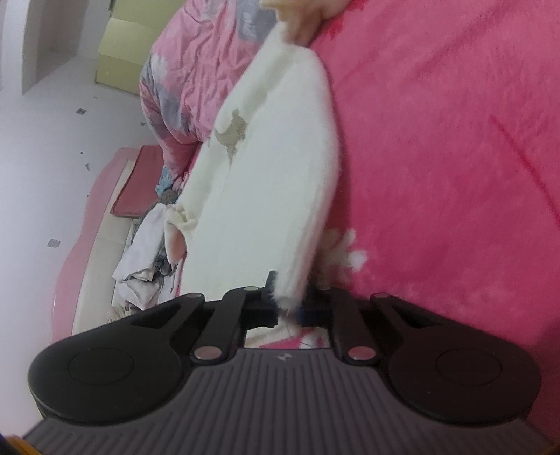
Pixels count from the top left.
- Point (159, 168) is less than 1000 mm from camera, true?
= no
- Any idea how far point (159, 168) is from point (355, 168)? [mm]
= 1632
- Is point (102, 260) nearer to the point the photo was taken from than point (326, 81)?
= no
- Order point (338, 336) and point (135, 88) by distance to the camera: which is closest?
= point (338, 336)
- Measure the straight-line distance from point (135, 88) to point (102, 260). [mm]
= 1679
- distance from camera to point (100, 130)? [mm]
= 1640
